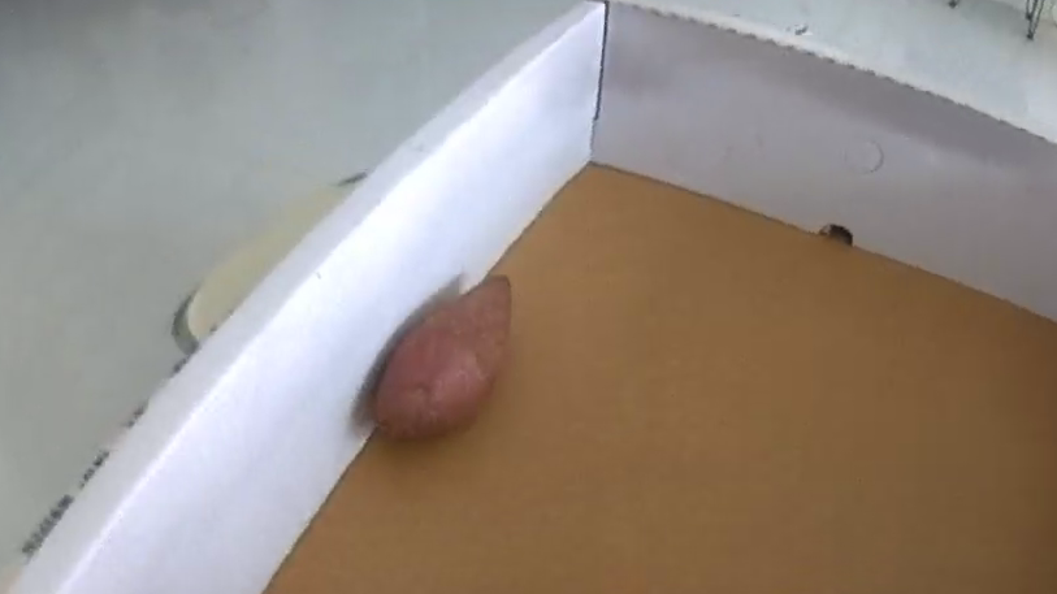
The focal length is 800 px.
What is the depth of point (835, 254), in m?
0.394
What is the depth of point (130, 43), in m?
1.653
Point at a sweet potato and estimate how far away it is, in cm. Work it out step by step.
Position in the image: (442, 364)
Edge pixels: (402, 334), (494, 380)
Apparent span = √((494 - 402)² + (380 - 334)²) = 103 px
Real span ≈ 3.8 cm
Distance = focal length × real span / apparent span = 800 × 3.8 / 103 = 29.5 cm
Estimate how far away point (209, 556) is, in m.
0.216
